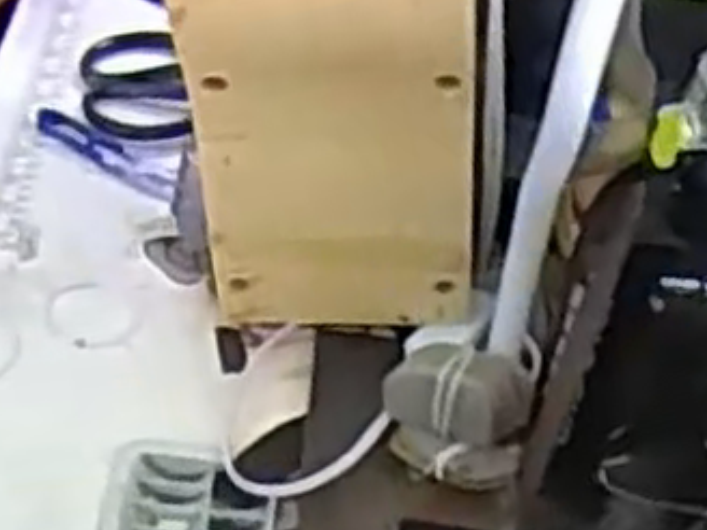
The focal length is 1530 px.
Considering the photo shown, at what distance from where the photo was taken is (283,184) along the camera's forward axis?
735 millimetres

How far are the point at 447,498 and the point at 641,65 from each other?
9.63 inches

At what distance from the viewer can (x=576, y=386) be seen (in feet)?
2.25

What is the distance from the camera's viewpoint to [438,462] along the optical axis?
0.73 m

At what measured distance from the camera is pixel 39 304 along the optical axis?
80.8 cm

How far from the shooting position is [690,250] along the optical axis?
2.113 ft

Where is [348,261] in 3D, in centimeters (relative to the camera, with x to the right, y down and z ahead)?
(-0.3, -0.2, 76.2)

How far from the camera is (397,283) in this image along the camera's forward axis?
2.524 feet

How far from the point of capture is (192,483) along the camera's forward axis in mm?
735

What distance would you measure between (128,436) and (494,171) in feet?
0.73

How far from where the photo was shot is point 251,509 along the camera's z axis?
2.394 ft

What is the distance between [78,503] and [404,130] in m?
0.23

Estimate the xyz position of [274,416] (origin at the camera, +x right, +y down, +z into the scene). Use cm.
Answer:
(-4.0, 7.7, 77.1)

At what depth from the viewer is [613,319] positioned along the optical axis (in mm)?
666

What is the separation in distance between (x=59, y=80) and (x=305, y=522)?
0.36 meters

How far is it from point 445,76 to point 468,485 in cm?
19.7

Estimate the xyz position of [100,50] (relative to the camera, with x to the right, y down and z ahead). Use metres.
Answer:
(-0.162, -0.137, 0.971)
